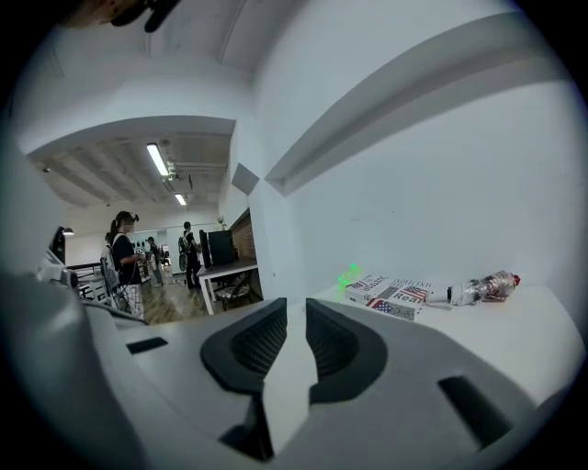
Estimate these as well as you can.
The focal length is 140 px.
| more remote of the point at (x=212, y=248) and the point at (x=367, y=149) | point at (x=212, y=248) |
| depth to the point at (x=253, y=154) (m) | 0.994 |
| distance from the point at (x=386, y=117) to the point at (x=373, y=128) (m) | 0.072 |
| camera-nearest of the point at (x=386, y=117) and the point at (x=373, y=128) | point at (x=386, y=117) |
| the point at (x=395, y=210) z distance from camera (m) | 0.445 |
| the point at (x=231, y=257) depth (from camera) (m) | 1.998 |
| distance from the point at (x=395, y=210) to the point at (x=212, y=248) (m) | 2.103 |
